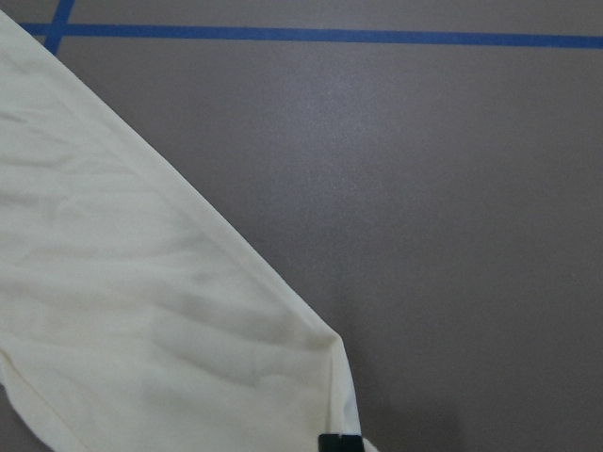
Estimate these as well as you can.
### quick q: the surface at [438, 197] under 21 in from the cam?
yep

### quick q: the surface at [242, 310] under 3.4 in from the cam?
nope

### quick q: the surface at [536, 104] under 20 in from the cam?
yep

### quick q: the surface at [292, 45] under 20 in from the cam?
yep

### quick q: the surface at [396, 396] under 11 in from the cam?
yep

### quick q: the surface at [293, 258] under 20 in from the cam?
yep

